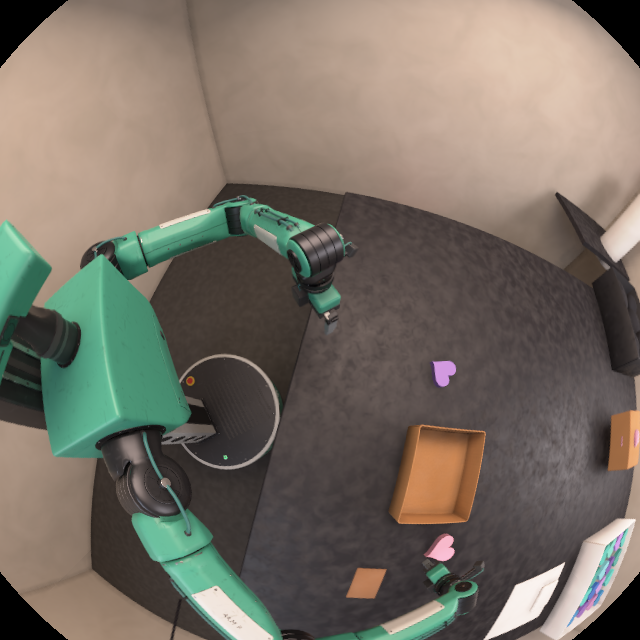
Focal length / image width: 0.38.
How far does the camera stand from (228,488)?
1.10 m

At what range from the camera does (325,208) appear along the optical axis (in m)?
2.00

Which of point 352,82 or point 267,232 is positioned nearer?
point 267,232

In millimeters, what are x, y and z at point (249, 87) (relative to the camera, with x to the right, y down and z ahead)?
(-537, -1771, 1216)

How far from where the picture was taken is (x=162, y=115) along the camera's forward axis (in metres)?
1.02

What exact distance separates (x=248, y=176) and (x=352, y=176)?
1.03 m

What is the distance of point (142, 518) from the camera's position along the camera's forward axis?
0.19 m

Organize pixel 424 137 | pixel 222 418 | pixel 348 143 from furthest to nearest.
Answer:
pixel 348 143 > pixel 424 137 > pixel 222 418

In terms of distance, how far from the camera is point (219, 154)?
72.91 inches

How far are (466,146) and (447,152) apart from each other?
0.548 ft

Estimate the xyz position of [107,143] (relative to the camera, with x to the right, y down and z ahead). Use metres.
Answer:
(-1.204, -1.000, 0.748)

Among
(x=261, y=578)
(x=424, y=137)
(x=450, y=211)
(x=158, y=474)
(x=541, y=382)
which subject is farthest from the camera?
(x=450, y=211)

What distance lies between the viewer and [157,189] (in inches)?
52.01

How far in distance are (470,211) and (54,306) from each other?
2.62m

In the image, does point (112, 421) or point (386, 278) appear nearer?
point (112, 421)

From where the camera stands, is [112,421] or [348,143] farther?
[348,143]

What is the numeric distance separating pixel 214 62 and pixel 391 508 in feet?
8.83

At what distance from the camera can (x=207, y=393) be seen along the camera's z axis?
3.538ft

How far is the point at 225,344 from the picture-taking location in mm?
1469

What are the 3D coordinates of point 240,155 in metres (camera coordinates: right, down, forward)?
(-0.741, -1.534, 1.850)

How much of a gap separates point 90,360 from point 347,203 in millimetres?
1051

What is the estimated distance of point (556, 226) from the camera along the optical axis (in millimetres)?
1464

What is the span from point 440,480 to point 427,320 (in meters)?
0.52
